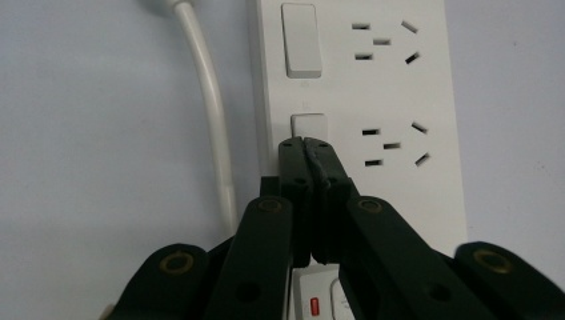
From where the picture was taken, the surface at (9, 194) is about 0.110m away.
The scene depth at the surface at (365, 52) is 0.118m.
The distance between the lens and the surface at (295, 279) is 0.107m.
The distance between the camera and the surface at (549, 143) comes out to 0.169m.
The surface at (388, 199) lies at roughly 0.118m from the camera.
From where the picture was taken, the surface at (413, 260) is about 0.056m away.
The surface at (476, 56) lies at roughly 0.160m from the camera.
